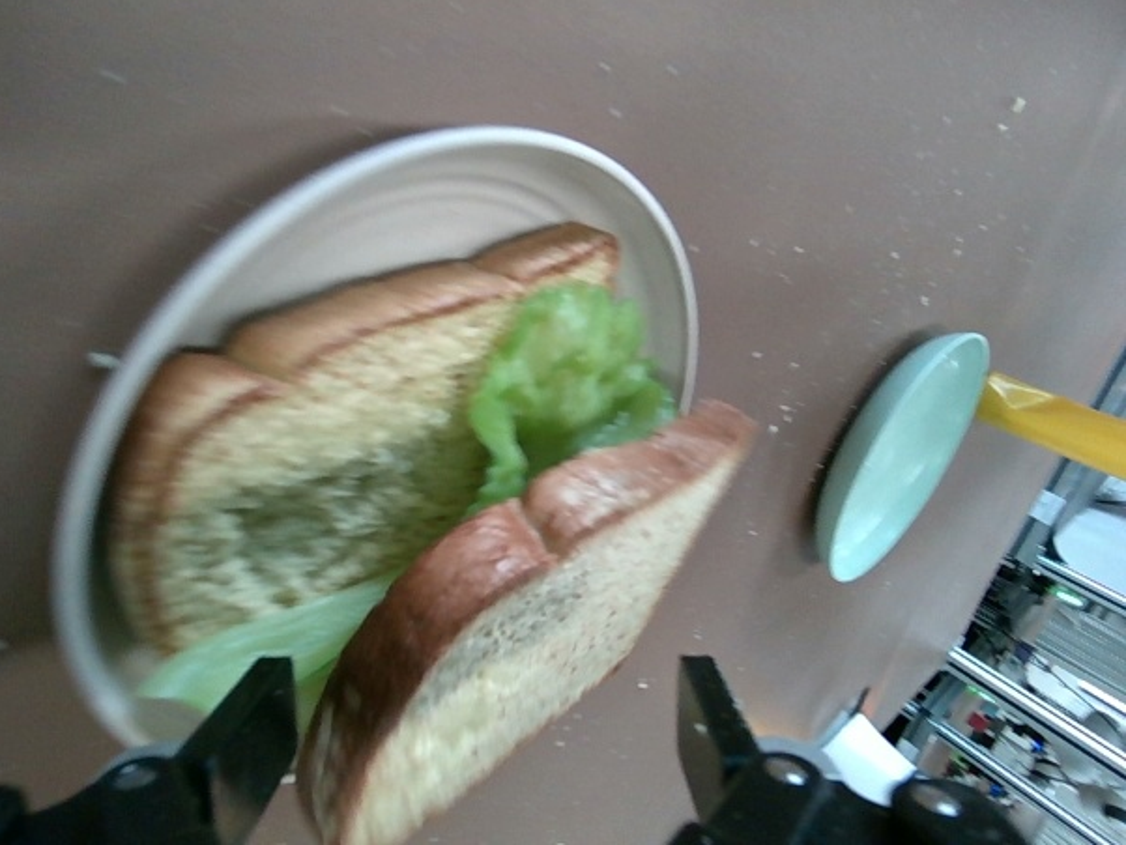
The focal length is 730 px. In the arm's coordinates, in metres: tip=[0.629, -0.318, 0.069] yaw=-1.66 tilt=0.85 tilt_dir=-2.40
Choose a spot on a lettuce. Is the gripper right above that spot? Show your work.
Lettuce: at (565, 376)
Going straight down, the gripper lands at: (489, 678)
Offset right in the picture ≈ 0.060 m
Offset up in the picture ≈ 0.035 m
Picture right, in the arm's axes = (cos(yaw), sin(yaw)) = (cos(-1.66), sin(-1.66)) = (-0.089, -0.996)
Picture up, in the arm's axes = (-sin(yaw), cos(yaw)) = (0.996, -0.089)
Move = offset right × picture right + offset up × picture up = 0.060 × (-0.089, -0.996) + 0.035 × (0.996, -0.089) = (0.030, -0.063) m
Target = tip + move = (0.629, -0.318) + (0.030, -0.063) = (0.659, -0.381) m
Distance to move = √(0.030² + (-0.063)²) = 0.070 m
Lined up (within 0.02 m)? 0.070 ≥ 0.02, so no
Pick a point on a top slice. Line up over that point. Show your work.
Top slice: at (528, 638)
Going straight down, the gripper lands at: (489, 678)
Offset right in the picture ≈ 0.008 m
Offset up in the picture ≈ 0.012 m
Picture right, in the arm's axes = (cos(yaw), sin(yaw)) = (cos(-1.66), sin(-1.66)) = (-0.089, -0.996)
Picture up, in the arm's axes = (-sin(yaw), cos(yaw)) = (0.996, -0.089)
Move = offset right × picture right + offset up × picture up = 0.008 × (-0.089, -0.996) + 0.012 × (0.996, -0.089) = (0.011, -0.009) m
Target = tip + move = (0.629, -0.318) + (0.011, -0.009) = (0.640, -0.327) m
Distance to move = √(0.011² + (-0.009)²) = 0.014 m
Lined up already (within 0.02 m)? 0.014 < 0.02, so yes
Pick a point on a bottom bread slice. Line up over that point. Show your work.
Bottom bread slice: at (303, 455)
Going straight down, the gripper lands at: (489, 678)
Offset right in the picture ≈ -0.013 m
Offset up in the picture ≈ 0.044 m
Picture right, in the arm's axes = (cos(yaw), sin(yaw)) = (cos(-1.66), sin(-1.66)) = (-0.089, -0.996)
Picture up, in the arm's axes = (-sin(yaw), cos(yaw)) = (0.996, -0.089)
Move = offset right × picture right + offset up × picture up = -0.013 × (-0.089, -0.996) + 0.044 × (0.996, -0.089) = (0.045, 0.009) m
Target = tip + move = (0.629, -0.318) + (0.045, 0.009) = (0.674, -0.309) m
Distance to move = √(0.045² + 0.009²) = 0.046 m
Lined up already (within 0.02 m)? 0.046 ≥ 0.02, so no
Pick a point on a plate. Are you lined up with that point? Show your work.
Plate: at (397, 180)
Going straight down, the gripper lands at: (489, 678)
Offset right in the picture ≈ 0.029 m (measured in the arm's xy plane; from this camera angle, the point appears left of the landing spot)
Offset up in the picture ≈ 0.092 m
Picture right, in the arm's axes = (cos(yaw), sin(yaw)) = (cos(-1.66), sin(-1.66)) = (-0.089, -0.996)
Picture up, in the arm's axes = (-sin(yaw), cos(yaw)) = (0.996, -0.089)
Move = offset right × picture right + offset up × picture up = 0.029 × (-0.089, -0.996) + 0.092 × (0.996, -0.089) = (0.089, -0.037) m
Target = tip + move = (0.629, -0.318) + (0.089, -0.037) = (0.718, -0.355) m
Distance to move = √(0.089² + (-0.037)²) = 0.096 m
Lined up (within 0.02 m)? 0.096 ≥ 0.02, so no
